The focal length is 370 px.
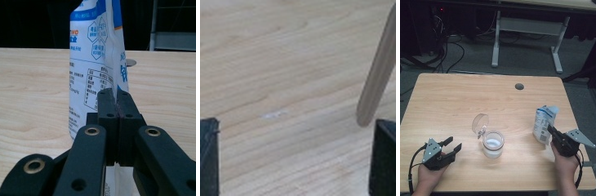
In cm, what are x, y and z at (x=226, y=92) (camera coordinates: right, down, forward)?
(-4.8, -0.3, 24.3)

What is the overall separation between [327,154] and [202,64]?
0.408ft

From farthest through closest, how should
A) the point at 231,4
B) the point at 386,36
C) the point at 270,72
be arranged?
the point at 231,4 > the point at 270,72 > the point at 386,36

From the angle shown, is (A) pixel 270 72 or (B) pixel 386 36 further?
(A) pixel 270 72

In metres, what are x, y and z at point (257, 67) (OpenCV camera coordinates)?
(-0.031, -0.023, 0.280)

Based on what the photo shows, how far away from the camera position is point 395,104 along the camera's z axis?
26.0 cm

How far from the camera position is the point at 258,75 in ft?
0.881

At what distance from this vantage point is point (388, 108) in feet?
0.833

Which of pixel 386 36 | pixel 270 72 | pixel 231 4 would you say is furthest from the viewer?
pixel 231 4

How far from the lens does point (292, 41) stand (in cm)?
32.8

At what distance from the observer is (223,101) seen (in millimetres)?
233

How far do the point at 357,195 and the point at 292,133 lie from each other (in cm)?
5.5

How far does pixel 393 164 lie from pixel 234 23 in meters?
0.287

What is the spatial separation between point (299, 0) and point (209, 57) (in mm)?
181

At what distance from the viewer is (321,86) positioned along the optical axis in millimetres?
268

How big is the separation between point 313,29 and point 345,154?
0.180 metres

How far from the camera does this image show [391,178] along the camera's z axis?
9.0 cm

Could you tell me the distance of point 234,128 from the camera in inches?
8.29

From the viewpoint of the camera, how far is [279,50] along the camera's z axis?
0.311 meters

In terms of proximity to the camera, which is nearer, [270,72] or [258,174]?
[258,174]

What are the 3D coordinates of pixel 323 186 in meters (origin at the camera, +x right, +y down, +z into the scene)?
(0.012, 0.044, 0.181)
